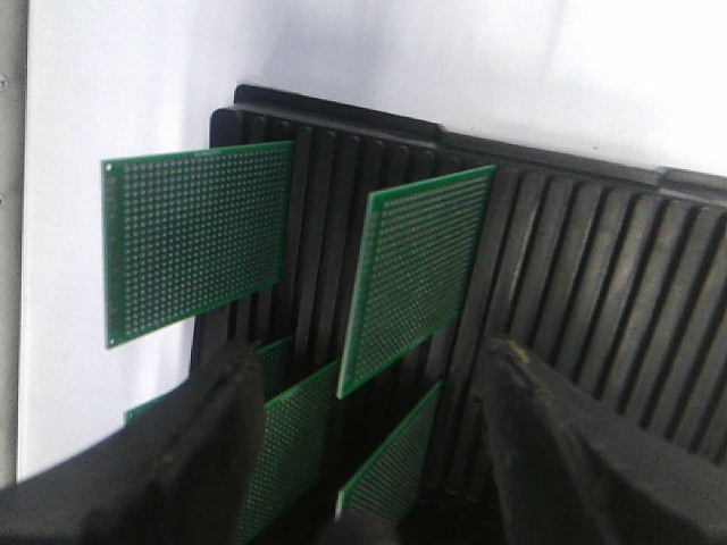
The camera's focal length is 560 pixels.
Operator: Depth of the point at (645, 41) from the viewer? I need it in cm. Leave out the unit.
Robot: 20.7
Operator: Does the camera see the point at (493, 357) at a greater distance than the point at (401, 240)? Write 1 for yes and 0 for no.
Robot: 0
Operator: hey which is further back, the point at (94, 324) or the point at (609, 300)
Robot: point at (94, 324)
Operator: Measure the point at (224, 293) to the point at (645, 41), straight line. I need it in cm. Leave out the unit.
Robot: 18.0
